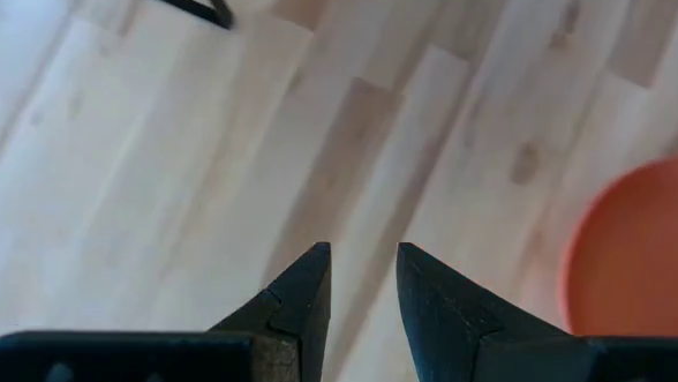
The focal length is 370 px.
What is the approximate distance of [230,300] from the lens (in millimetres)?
282

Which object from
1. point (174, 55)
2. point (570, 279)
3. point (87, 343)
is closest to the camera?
point (87, 343)

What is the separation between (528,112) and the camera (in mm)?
302

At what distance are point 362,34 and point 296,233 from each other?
16.8 cm

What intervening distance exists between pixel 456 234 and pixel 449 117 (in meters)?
0.09

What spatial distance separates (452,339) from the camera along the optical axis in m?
0.07

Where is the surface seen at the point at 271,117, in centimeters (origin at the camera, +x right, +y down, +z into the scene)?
(-5.3, -5.8, 29.4)

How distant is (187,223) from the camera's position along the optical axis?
0.937ft

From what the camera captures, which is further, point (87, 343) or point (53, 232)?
point (53, 232)

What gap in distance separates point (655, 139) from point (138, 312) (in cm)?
43.1

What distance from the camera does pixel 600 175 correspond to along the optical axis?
0.983 feet

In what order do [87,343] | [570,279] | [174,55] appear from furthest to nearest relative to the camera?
[174,55] > [570,279] > [87,343]

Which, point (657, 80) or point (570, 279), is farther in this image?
point (657, 80)

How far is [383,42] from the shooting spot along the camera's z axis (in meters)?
0.30

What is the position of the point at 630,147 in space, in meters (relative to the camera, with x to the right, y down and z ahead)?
(0.236, -0.035, 0.302)

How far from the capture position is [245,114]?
294 millimetres

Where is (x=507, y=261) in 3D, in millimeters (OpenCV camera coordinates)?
(132, 55, 292)

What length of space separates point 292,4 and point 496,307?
0.978 feet

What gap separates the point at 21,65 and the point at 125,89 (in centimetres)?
8.4

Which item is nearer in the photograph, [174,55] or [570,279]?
[570,279]

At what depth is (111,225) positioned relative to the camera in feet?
0.93

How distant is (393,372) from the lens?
282 millimetres

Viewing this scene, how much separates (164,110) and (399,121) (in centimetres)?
18.6
